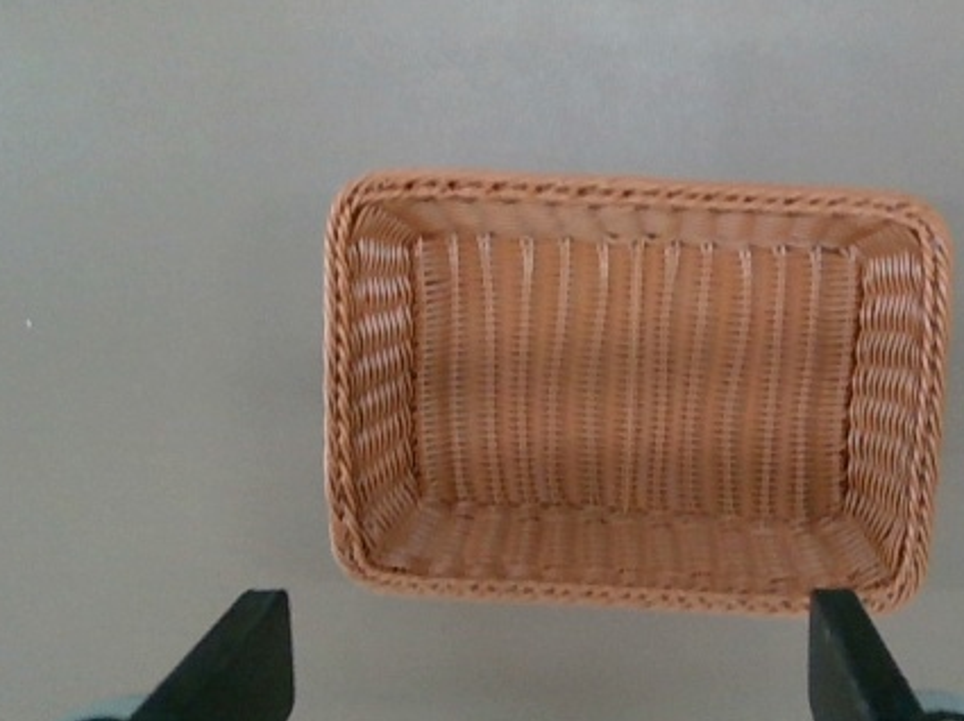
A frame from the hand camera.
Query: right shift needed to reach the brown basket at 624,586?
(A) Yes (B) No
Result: A
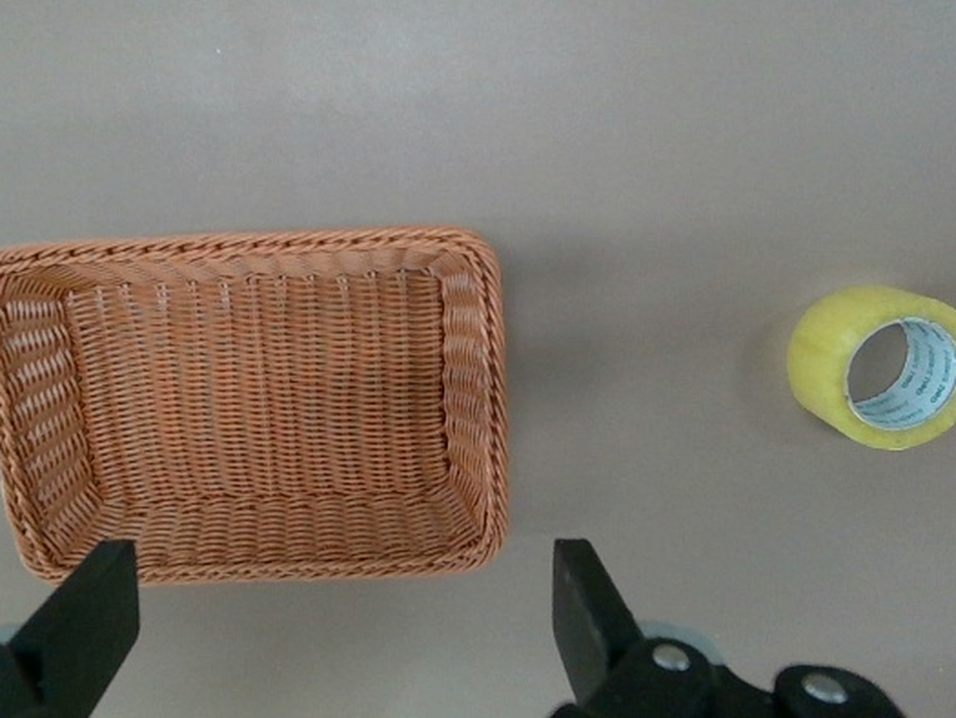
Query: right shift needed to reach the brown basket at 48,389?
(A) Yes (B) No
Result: B
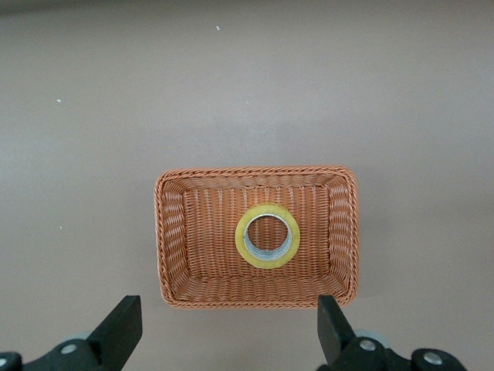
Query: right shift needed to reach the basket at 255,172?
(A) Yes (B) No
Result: A
